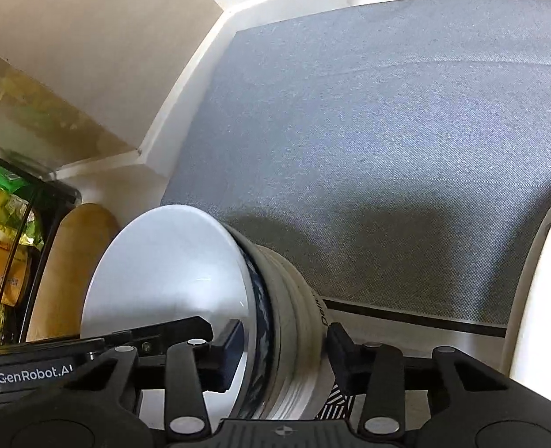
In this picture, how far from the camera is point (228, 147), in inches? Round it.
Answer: 12 in.
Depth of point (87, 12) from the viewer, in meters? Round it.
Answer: 0.22 m.
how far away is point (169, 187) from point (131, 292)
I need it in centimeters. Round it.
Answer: 18 cm.
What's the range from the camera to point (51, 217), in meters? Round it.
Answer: 0.46 m.
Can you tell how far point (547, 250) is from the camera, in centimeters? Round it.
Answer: 11 cm.
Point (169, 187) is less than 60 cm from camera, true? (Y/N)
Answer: Y.
